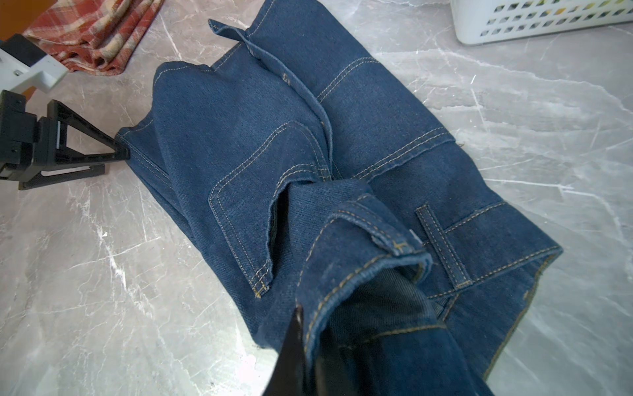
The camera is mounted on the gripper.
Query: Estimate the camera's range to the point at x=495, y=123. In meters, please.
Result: approx. 0.214 meters
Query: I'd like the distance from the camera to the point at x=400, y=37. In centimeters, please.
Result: approx. 28.1 centimeters
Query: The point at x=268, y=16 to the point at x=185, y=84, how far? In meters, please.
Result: approx. 0.155 meters
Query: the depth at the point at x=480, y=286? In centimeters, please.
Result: approx. 16.4 centimeters
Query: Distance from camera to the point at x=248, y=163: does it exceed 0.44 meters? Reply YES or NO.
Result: NO
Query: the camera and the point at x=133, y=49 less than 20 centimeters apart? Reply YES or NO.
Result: NO
